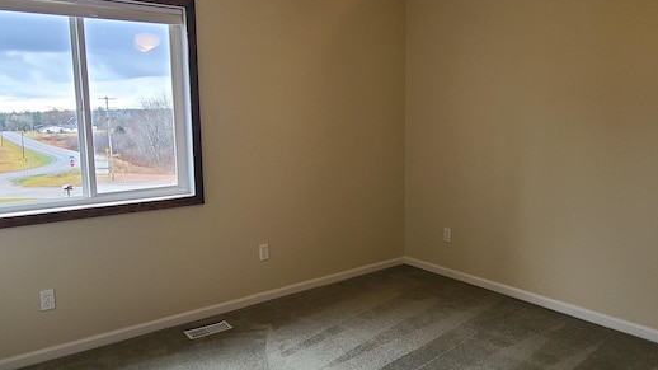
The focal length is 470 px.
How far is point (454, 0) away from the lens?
3588mm

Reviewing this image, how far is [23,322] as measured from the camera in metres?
2.55

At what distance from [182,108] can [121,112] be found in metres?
0.37

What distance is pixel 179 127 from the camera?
3016mm

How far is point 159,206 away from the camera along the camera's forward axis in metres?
2.92

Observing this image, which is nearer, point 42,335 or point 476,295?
point 42,335

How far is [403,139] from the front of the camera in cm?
411

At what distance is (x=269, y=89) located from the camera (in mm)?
3284

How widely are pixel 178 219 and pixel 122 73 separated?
0.96 metres

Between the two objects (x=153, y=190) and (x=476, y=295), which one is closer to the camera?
(x=153, y=190)

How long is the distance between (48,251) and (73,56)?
1091 mm

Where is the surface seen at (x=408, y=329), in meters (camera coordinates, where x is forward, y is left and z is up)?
(2.97, -0.49, -0.90)

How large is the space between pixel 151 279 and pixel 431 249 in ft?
7.47

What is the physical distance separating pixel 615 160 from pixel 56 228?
3.26 metres

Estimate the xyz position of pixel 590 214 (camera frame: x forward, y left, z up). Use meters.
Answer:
(3.00, -1.65, -0.18)

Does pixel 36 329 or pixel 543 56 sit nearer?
pixel 36 329

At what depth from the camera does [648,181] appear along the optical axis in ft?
8.95

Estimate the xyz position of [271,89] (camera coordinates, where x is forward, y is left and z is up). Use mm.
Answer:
(3290, 408, 672)

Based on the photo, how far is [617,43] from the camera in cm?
276

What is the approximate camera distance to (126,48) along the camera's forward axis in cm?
279

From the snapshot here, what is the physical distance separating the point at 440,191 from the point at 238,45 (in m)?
1.99
